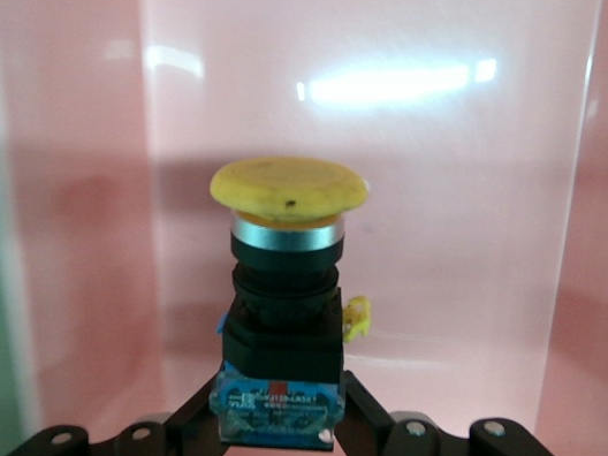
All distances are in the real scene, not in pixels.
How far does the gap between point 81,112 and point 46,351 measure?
97mm

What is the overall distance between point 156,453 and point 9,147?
113 mm

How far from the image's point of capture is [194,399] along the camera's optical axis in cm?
13.2

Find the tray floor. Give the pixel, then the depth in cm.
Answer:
(463, 176), 22.7 cm

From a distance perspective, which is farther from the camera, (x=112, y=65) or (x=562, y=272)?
(x=562, y=272)

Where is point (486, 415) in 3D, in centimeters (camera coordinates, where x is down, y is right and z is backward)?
(11.1, 10.8, -26.0)

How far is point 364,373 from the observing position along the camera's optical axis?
258mm

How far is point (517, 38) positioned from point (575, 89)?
1.52 inches

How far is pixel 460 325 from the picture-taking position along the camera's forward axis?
9.74 inches

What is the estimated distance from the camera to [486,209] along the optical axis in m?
0.231

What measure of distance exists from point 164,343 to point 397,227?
0.486 feet

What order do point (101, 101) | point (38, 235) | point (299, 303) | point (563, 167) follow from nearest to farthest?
point (299, 303) < point (38, 235) < point (101, 101) < point (563, 167)

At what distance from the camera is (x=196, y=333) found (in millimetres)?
256

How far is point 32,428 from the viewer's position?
17.5 cm

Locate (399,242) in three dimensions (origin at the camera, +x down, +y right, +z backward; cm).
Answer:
(0.8, 5.1, -23.7)

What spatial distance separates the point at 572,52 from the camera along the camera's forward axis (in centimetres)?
21.0

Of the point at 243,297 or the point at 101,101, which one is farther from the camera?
the point at 101,101

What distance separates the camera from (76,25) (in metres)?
0.179
